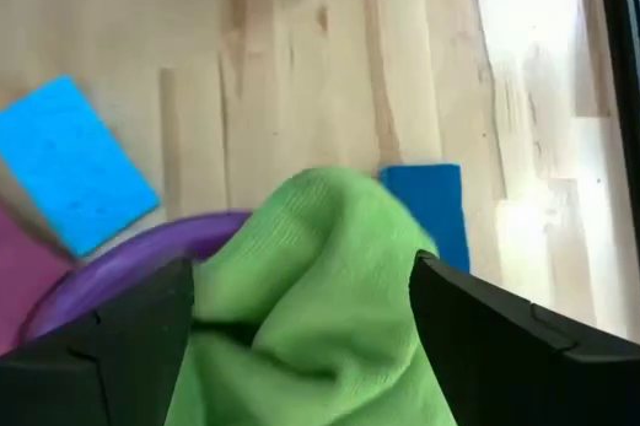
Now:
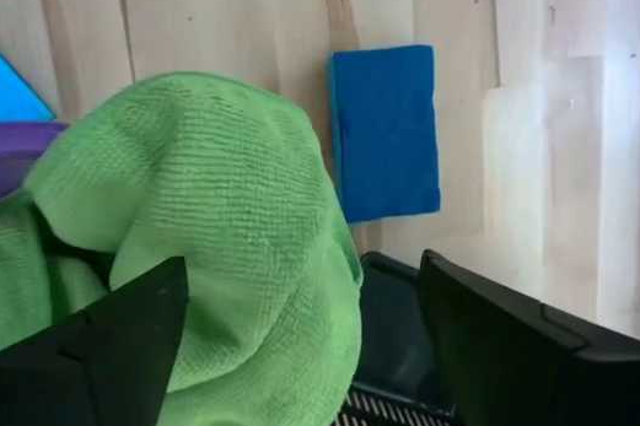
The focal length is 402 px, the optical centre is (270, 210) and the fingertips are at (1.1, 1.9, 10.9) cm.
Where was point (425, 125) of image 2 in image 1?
[458, 226]
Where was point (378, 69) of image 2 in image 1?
[422, 180]
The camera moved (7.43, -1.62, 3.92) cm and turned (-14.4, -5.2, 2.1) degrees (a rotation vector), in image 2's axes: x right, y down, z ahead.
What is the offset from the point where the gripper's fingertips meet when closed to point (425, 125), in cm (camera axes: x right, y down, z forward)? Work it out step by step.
Same point in image 1: (458, 226)
Lens distortion: small
Without the rotation = (458, 226) rotated by (14.4, 5.2, -2.1) degrees = (509, 114)
Parallax in x = 509 - 425 = 84 px
Pixels from centre = 509 - 270 = 239 px
Depth = (focal length × move right - pixels from centre × move ahead) / parallax = (402 × 7.43 - 239 × 3.92) / 84 = (2986.86 - 936.88) / 84 = 2049.98 / 84 = 24.4 cm
Right of the camera = (x - centre x) × depth / focal length = (425 - 270) × 24.4 / 402 = 9.4 cm
Down from the camera = (y - centre y) × depth / focal length = (125 - 210) × 24.4 / 402 = -5.2 cm
From the fingertips = (right, down, depth) - fingertips = (9.4, -5.2, 24.4) - (1.1, 1.9, 10.9) = (8.3, -7.1, 13.5) cm
Between the fingers? no
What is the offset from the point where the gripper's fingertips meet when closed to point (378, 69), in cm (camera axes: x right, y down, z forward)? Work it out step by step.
Same point in image 1: (422, 180)
Lens distortion: small
Without the rotation = (422, 180) rotated by (14.4, 5.2, -2.1) degrees = (472, 64)
Parallax in x = 472 - 378 = 94 px
Pixels from centre = 472 - 270 = 202 px
Depth = (focal length × move right - pixels from centre × move ahead) / parallax = (402 × 7.43 - 202 × 3.92) / 94 = (2986.86 - 791.84) / 94 = 2195.02 / 94 = 23.4 cm
Right of the camera = (x - centre x) × depth / focal length = (378 - 270) × 23.4 / 402 = 6.3 cm
Down from the camera = (y - centre y) × depth / focal length = (69 - 210) × 23.4 / 402 = -8.2 cm
From the fingertips = (right, down, depth) - fingertips = (6.3, -8.2, 23.4) - (1.1, 1.9, 10.9) = (5.2, -10.1, 12.5) cm
Between the fingers? no
